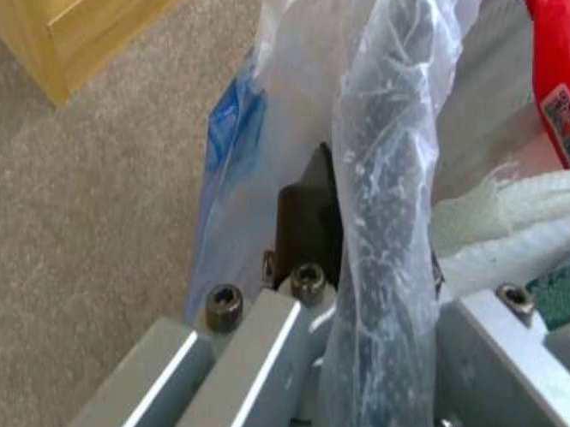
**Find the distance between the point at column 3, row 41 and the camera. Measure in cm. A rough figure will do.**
It's 45 centimeters away.

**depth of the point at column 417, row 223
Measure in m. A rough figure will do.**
Looks like 0.10 meters.

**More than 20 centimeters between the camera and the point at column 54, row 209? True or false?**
true

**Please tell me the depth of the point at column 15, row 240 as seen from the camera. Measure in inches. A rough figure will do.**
About 16 inches from the camera.

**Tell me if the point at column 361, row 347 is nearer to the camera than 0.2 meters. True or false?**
true

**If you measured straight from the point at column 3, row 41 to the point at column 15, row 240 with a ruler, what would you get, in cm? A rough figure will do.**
approx 17 centimeters

